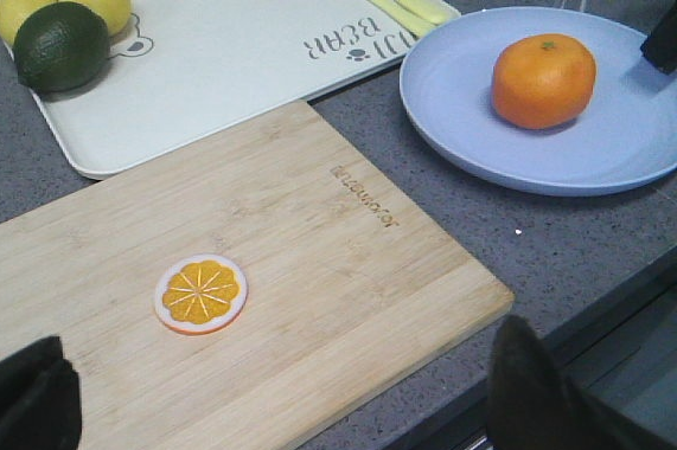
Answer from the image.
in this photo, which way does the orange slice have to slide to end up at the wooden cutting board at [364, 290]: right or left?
Right
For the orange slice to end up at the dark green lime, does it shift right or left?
Left
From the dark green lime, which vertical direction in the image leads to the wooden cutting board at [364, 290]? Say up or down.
Down
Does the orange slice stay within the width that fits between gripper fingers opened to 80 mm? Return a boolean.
True
